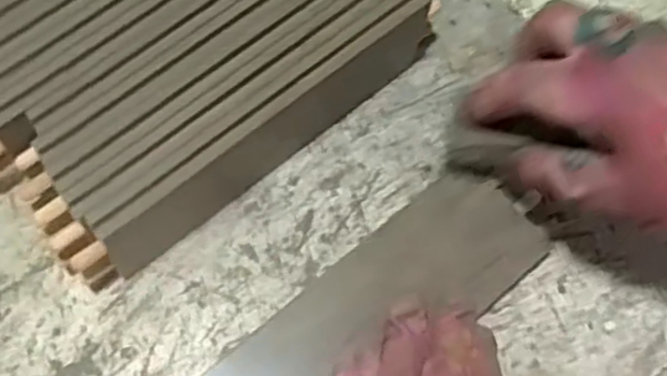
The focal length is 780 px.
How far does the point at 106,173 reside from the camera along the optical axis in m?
0.355

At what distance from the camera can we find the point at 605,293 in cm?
42.0

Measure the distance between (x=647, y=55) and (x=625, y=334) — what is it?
6.30 inches

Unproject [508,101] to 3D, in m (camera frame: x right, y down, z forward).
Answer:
(0.074, -0.037, 0.342)

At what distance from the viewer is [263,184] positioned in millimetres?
424

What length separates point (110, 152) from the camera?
36.0cm

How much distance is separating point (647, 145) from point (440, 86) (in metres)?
0.168

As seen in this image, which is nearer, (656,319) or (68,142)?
(68,142)

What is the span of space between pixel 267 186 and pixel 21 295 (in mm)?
142

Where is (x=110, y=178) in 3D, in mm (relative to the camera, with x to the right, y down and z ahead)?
(-104, -5, 354)

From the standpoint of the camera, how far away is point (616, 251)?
0.427 m

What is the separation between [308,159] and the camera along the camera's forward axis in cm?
43.1

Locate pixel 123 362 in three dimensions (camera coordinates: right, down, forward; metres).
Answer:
(-0.106, 0.088, 0.380)

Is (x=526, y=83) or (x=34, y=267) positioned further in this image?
(x=34, y=267)

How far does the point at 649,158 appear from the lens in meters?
0.307

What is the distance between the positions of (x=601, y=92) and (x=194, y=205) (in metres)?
0.204

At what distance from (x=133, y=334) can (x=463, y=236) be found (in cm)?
17.7

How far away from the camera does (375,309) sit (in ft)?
1.292

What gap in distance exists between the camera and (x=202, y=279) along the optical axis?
400 millimetres

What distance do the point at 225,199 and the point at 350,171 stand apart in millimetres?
71

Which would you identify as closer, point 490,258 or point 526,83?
point 526,83
